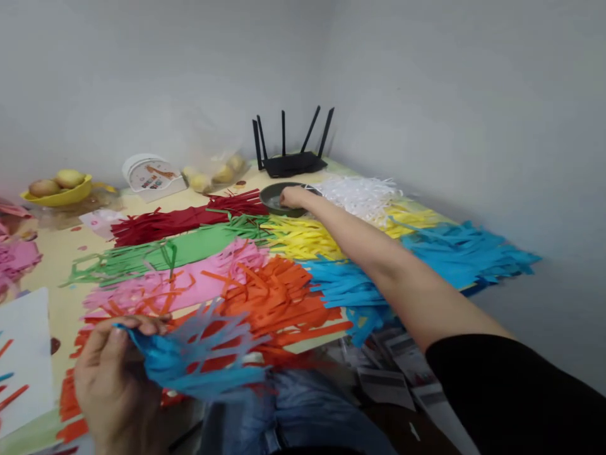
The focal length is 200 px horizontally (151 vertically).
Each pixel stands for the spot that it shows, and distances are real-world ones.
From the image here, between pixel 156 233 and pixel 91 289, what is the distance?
217 mm

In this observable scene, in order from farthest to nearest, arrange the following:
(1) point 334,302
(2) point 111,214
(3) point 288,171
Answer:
1. (3) point 288,171
2. (2) point 111,214
3. (1) point 334,302

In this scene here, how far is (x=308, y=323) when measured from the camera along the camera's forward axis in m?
0.371

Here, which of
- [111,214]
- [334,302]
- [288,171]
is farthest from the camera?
[288,171]

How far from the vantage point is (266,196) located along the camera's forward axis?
0.624 meters

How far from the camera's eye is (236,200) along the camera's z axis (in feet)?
1.909

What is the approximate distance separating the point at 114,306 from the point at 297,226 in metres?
0.451

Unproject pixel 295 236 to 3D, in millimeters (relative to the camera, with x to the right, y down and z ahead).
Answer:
(-20, 28, 481)

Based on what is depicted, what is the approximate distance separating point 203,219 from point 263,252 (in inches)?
9.25

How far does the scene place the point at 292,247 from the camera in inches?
18.84

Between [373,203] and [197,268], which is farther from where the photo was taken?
[373,203]

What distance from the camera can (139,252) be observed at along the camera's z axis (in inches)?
16.14

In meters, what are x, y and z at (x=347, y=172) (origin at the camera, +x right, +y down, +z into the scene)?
(0.144, -0.256, 0.786)

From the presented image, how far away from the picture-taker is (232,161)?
2.128ft

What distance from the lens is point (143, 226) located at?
1.493 ft

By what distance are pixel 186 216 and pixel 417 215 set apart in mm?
596

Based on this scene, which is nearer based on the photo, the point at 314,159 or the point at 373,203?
the point at 373,203

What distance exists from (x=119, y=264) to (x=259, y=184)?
530 millimetres

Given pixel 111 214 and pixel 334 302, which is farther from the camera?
pixel 111 214

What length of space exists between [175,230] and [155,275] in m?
0.176

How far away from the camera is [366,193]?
605 millimetres

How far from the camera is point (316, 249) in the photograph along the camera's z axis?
0.482m

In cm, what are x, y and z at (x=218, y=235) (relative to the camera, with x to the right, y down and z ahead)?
(-21.4, 2.8, 48.6)
